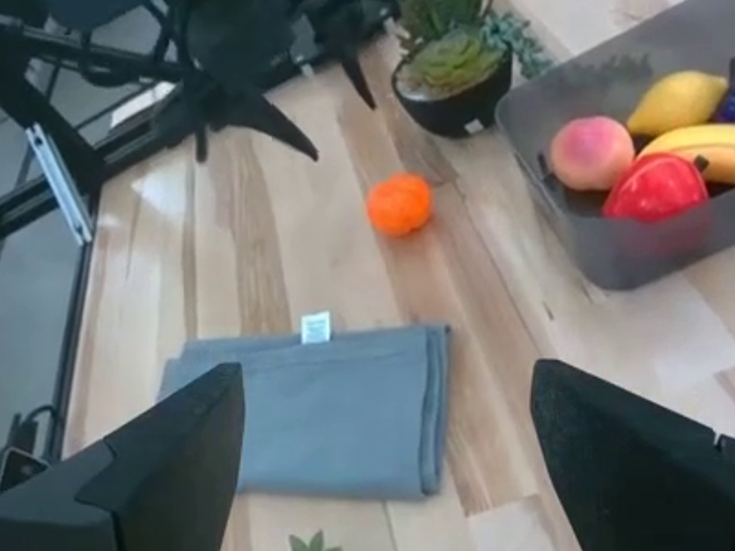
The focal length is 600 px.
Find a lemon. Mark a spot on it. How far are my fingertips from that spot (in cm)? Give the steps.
Where the fingertips would meet: pixel (392, 382), depth ≈ 10.9 cm
Lemon: pixel (678, 100), depth ≈ 39.1 cm
Forward = object depth − fingertip depth = 39.1 − 10.9 = 28.2 cm
Right of the fingertips ≈ 21.7 cm
Down from the fingertips ≈ -13.8 cm
Distance = √(forward² + right² + down²) = √(28.2² + 21.7² + (-13.8)²) = 38.2 cm
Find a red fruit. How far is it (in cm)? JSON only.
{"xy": [656, 188], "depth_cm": 34.6}
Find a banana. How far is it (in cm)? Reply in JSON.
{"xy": [712, 146], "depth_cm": 36.5}
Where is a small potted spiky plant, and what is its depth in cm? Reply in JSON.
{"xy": [451, 61], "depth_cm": 46.9}
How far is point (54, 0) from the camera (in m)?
0.27
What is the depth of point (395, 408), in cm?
38.1
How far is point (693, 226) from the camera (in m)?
0.34
